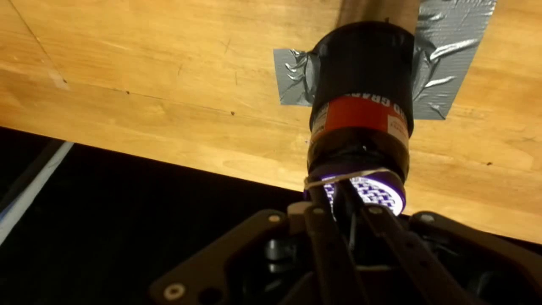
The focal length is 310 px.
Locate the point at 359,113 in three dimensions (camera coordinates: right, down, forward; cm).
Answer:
(5.8, -2.7, 20.6)

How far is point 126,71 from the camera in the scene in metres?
0.343

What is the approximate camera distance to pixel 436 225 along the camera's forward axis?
116 millimetres

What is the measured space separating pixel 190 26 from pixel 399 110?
7.54 inches

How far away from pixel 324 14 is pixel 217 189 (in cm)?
51.2

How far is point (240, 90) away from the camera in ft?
1.068

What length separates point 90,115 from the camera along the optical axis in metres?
0.433

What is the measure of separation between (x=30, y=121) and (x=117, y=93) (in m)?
0.223

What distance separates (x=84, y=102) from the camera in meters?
0.411

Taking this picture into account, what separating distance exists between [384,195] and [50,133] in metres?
0.536

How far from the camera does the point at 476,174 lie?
0.353 m

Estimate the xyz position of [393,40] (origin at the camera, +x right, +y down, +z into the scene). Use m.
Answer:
(0.093, -0.088, 0.239)

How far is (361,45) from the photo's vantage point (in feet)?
0.779

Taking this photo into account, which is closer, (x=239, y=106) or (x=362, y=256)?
(x=362, y=256)

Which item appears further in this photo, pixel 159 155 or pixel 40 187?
pixel 40 187

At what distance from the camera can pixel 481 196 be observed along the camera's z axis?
383 mm

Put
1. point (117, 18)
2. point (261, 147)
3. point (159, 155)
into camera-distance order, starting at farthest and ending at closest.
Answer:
point (159, 155) → point (261, 147) → point (117, 18)

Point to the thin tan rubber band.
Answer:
(352, 175)
